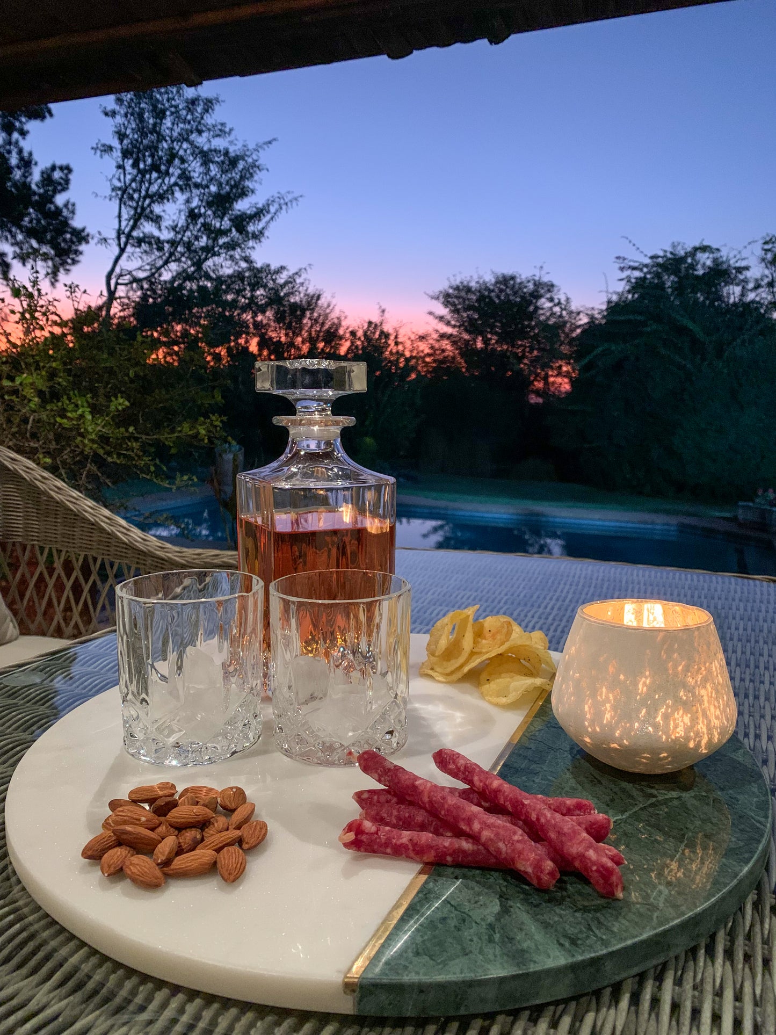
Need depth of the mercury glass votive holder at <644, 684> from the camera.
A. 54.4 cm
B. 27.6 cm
A.
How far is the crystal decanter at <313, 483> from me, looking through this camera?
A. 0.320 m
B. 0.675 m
B.
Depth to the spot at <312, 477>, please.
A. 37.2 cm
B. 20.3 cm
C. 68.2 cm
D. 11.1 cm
C.
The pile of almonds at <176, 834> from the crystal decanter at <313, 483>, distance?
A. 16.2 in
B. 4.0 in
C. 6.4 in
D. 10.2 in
D.
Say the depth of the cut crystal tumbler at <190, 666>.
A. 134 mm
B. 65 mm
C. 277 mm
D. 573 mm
D.
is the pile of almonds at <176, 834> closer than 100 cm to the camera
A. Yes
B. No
A.
